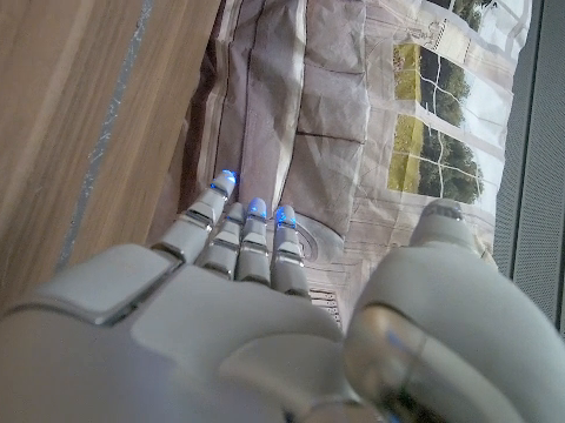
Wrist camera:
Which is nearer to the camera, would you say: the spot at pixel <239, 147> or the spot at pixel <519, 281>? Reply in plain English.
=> The spot at pixel <239, 147> is in front.
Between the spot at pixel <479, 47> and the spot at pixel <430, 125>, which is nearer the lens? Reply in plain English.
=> Should be the spot at pixel <430, 125>.
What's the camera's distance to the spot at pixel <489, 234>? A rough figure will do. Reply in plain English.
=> Estimated at 627 millimetres.
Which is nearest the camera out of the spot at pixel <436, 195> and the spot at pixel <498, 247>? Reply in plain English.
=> The spot at pixel <436, 195>, it seems.
